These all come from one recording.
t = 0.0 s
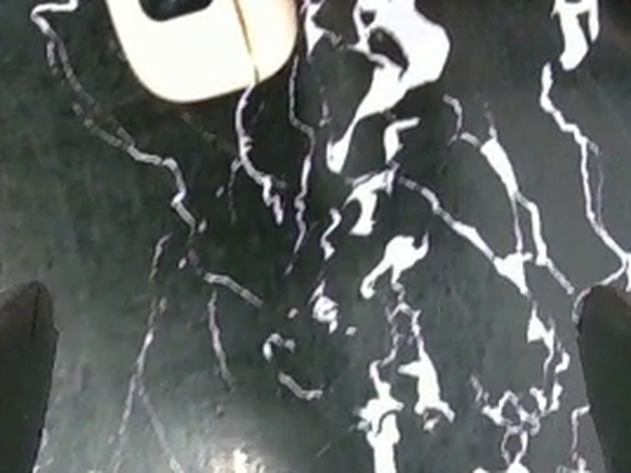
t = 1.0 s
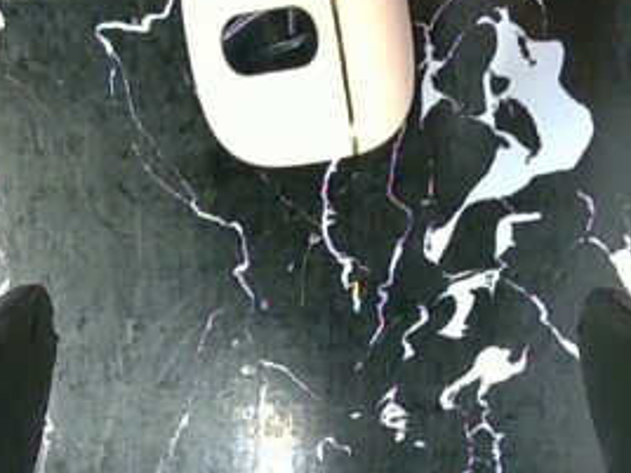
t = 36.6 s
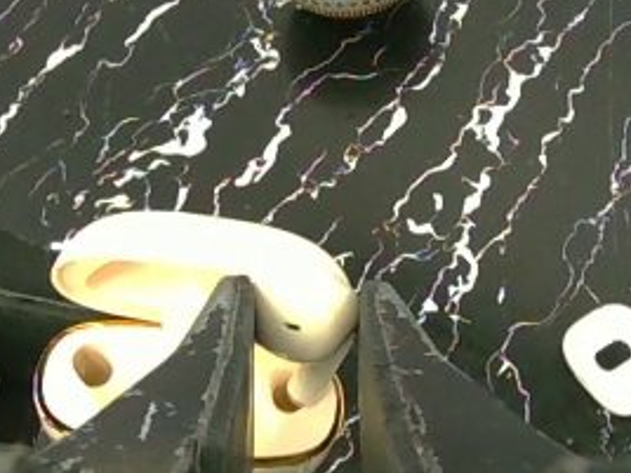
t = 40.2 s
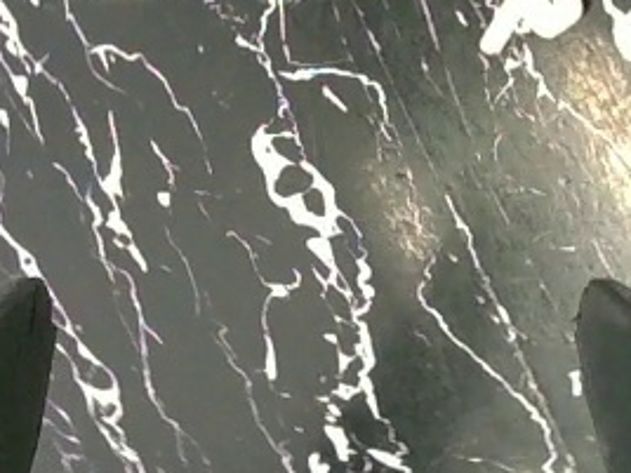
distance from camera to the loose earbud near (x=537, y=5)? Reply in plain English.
I'd estimate 9.2 in.
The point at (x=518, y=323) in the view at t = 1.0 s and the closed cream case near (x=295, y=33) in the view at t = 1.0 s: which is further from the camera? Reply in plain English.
Looks like the point at (x=518, y=323) in the view at t = 1.0 s.
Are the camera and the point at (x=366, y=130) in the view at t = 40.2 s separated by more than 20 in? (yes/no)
No
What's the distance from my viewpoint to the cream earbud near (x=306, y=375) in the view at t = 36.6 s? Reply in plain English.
About 6.4 in.
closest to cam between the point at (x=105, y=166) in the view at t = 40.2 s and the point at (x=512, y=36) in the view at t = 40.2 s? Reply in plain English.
The point at (x=512, y=36) in the view at t = 40.2 s.
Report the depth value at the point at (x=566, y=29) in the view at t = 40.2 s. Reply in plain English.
9.6 in or so.
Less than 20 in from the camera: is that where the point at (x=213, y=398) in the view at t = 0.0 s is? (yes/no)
Yes
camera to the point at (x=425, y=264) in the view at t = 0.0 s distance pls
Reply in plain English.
About 10.5 in.
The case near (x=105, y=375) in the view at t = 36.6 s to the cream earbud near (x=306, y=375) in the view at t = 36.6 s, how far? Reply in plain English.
Looks like 1.4 in.
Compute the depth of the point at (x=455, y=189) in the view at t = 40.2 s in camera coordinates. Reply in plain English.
I'd say 11.0 in.
